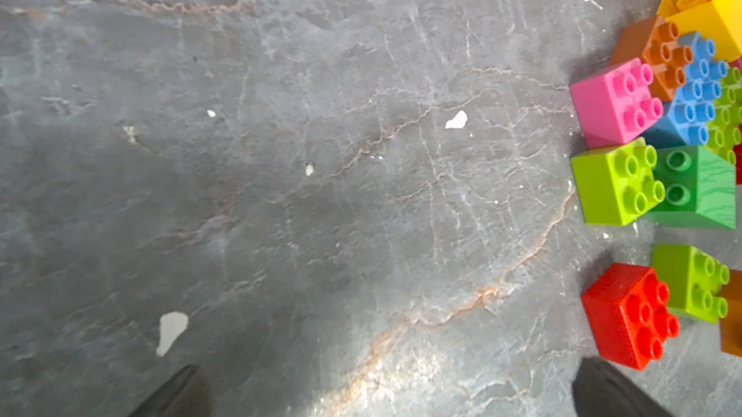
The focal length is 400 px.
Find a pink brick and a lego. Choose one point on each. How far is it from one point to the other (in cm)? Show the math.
Pink brick: pixel (615, 106), depth ≈ 18.4 cm
Lego: pixel (623, 301), depth ≈ 17.5 cm
Gap across the image ≈ 8.1 cm
Depth gap = 18.4 − 17.5 = 0.9 cm
Total distance = √(gap across the image² + depth gap²) = √(8.1² + 0.9²) = 8.1 cm
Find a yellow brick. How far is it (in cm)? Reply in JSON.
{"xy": [703, 4], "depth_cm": 22.7}
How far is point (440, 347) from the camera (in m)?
0.15
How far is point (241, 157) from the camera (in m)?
0.12
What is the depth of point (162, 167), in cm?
10.9
